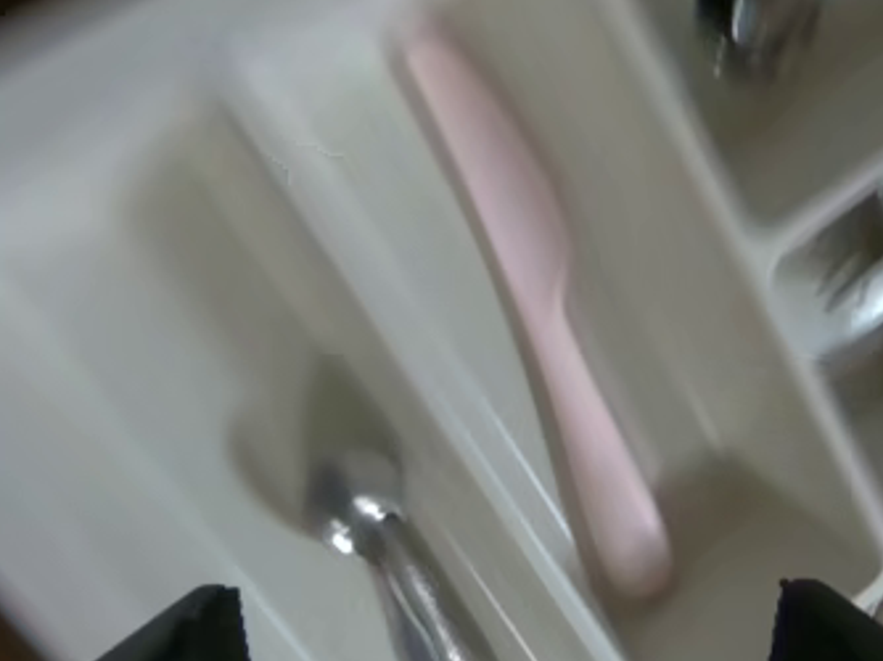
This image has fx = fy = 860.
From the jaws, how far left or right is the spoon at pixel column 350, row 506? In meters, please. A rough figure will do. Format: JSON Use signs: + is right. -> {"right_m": -0.04}
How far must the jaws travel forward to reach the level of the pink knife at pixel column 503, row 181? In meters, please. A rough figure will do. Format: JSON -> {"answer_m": 0.15}
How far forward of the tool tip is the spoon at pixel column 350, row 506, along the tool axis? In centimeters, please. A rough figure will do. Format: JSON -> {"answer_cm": 12}
